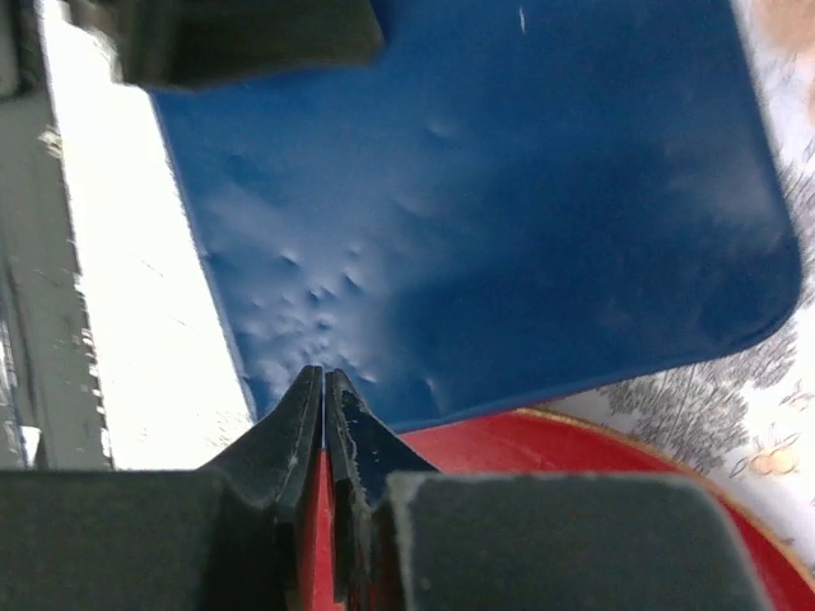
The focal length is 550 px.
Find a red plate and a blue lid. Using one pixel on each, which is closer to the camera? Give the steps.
Red plate: at (529, 439), depth: about 24.7 cm
Blue lid: at (488, 213), depth: about 18.2 cm
Depths: 18.2 < 24.7
Answer: blue lid
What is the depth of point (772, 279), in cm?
16.1
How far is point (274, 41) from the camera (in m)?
0.16
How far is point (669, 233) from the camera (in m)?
0.17
